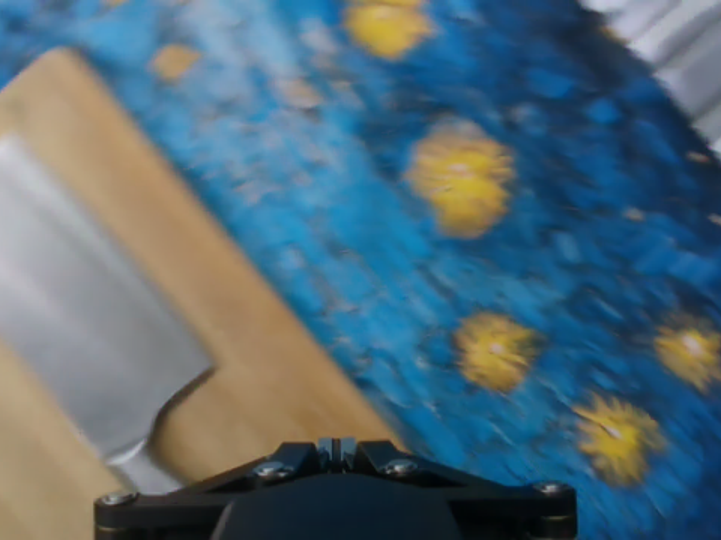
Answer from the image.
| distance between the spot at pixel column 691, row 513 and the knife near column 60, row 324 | 0.399 m |
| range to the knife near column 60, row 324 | 0.386 m |
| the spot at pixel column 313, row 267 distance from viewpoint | 0.404 m |
